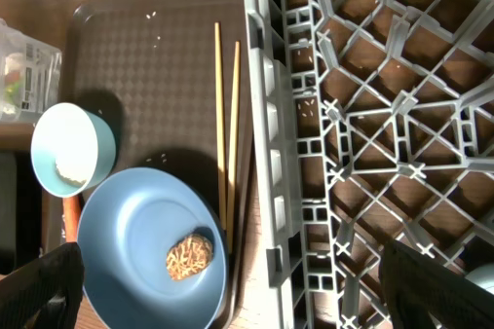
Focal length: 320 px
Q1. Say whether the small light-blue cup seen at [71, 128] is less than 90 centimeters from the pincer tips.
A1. Yes

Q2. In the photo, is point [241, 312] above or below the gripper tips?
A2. Below

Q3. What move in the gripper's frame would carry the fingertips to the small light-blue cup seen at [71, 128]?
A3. Left 22.3 centimeters, then down 7.8 centimeters, then forward 32.9 centimeters

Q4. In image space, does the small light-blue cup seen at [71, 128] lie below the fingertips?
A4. No

